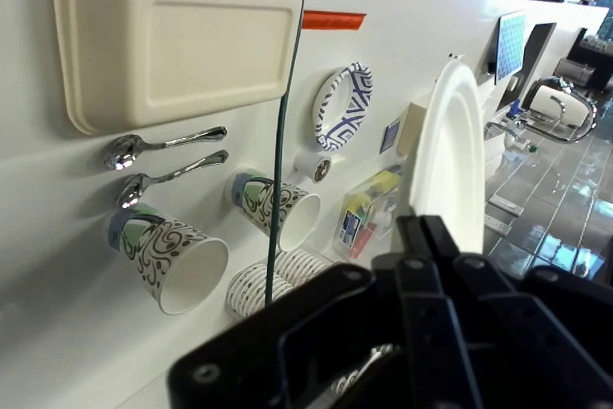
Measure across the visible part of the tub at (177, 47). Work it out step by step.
True size ≈ 21.1 cm
Opposite edges: (60, 58), (290, 58)
Size in the image = 290 - 60 = 230 px
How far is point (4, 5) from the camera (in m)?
0.29
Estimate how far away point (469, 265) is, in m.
0.13
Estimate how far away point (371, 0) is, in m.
0.66
